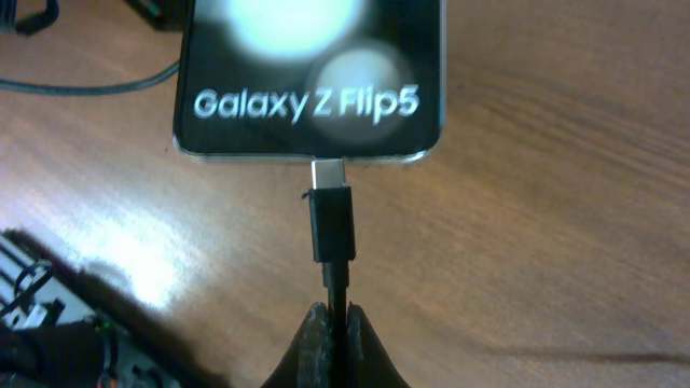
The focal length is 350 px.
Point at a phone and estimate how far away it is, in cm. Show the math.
Position in the image: (313, 80)
Edge pixels: (179, 80), (444, 80)
Apparent size = 444 - 179 = 265 px
Physical size: about 6.5 cm
Depth = focal length * physical size / apparent size = 350 * 6.5 / 265 = 8.6 cm
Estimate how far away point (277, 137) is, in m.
0.08
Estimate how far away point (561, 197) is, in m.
0.28
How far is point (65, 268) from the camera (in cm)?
36.9
